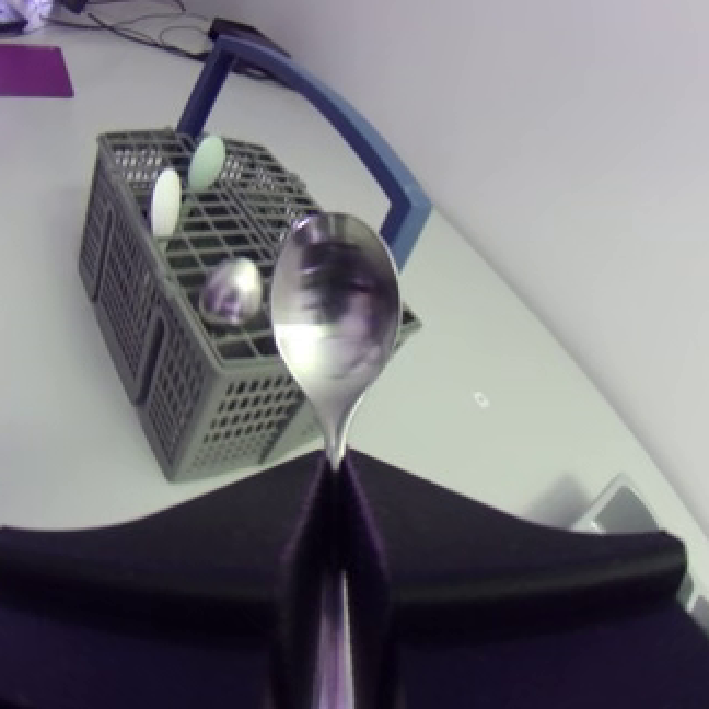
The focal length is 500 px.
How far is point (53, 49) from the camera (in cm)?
66.3
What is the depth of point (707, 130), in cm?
48.3
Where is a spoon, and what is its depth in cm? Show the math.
Position in the image: (333, 320)
Endpoints: (276, 341), (394, 341)
Apparent size = 394 - 276 = 118 px
Actual size: about 2.6 cm
Depth = focal length * actual size / apparent size = 500 * 2.6 / 118 = 11.0 cm
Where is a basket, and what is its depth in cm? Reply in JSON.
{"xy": [208, 309], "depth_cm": 22.5}
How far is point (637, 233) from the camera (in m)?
0.589
